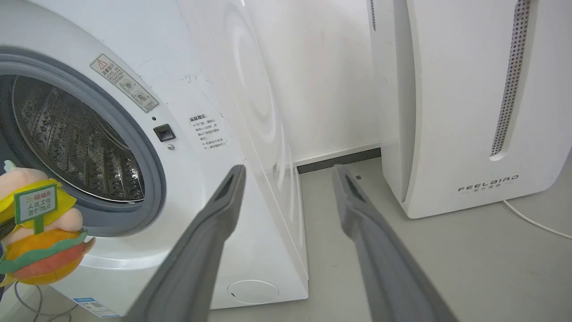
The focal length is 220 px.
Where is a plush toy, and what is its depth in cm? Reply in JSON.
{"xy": [44, 246], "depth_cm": 24.7}
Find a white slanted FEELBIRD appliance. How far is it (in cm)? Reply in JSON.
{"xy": [473, 66], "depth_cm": 37.2}
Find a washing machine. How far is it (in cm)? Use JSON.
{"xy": [140, 108], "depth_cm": 28.5}
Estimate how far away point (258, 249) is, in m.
0.402
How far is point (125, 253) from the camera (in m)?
0.453
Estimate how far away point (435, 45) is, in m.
0.363
